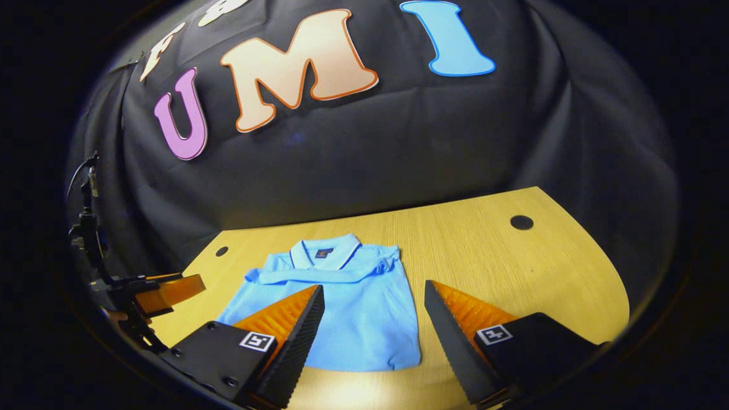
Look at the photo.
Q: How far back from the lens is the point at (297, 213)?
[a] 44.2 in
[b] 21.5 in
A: [b]
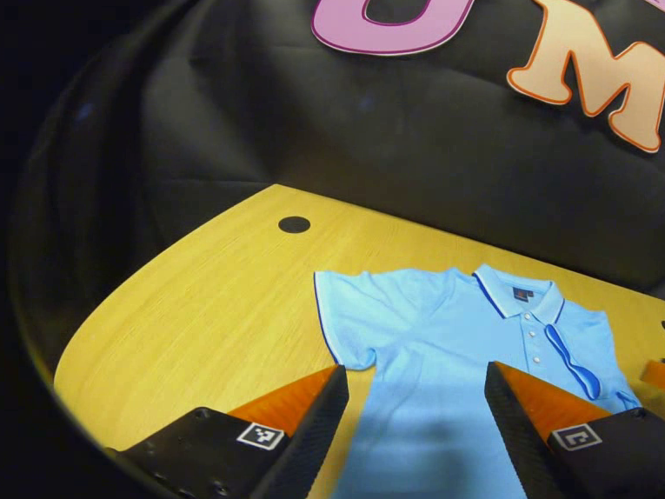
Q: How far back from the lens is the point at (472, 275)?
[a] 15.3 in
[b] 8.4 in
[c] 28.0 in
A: [a]
